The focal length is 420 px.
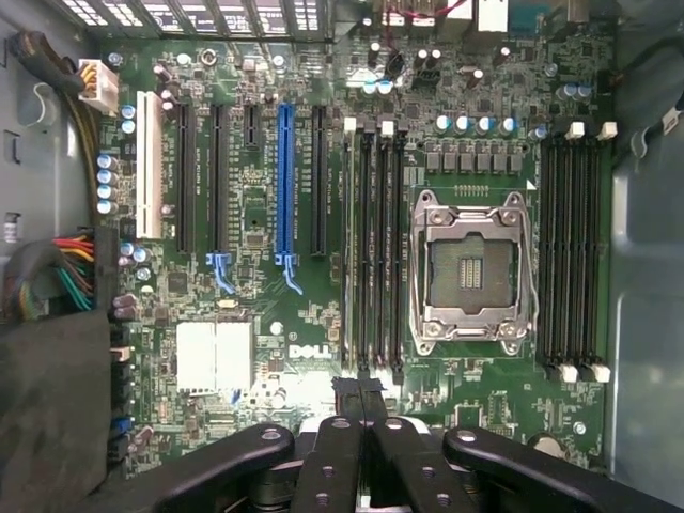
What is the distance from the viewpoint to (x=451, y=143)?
0.868 feet

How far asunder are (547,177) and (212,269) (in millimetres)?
219

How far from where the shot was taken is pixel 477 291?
0.265 meters

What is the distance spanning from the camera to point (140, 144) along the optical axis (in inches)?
9.68

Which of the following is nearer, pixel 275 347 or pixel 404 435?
pixel 404 435

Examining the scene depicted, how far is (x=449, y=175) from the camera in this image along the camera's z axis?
265mm

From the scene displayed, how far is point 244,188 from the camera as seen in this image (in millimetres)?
262

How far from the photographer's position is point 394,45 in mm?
261

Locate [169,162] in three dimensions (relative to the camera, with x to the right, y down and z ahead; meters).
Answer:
(-0.107, -0.061, 0.260)

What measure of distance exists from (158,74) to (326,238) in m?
0.141

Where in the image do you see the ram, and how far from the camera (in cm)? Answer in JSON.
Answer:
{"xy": [348, 247], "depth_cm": 26.3}

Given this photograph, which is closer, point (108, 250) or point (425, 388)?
point (108, 250)

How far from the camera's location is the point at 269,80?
0.261m

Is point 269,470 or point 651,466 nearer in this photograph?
point 269,470

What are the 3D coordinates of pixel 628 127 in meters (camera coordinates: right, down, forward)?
(0.177, -0.082, 0.256)

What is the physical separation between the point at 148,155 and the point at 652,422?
328 mm

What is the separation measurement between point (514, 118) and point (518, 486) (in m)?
0.236

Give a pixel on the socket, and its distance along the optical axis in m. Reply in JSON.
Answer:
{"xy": [471, 267], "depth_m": 0.264}

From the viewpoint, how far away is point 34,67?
0.646 ft
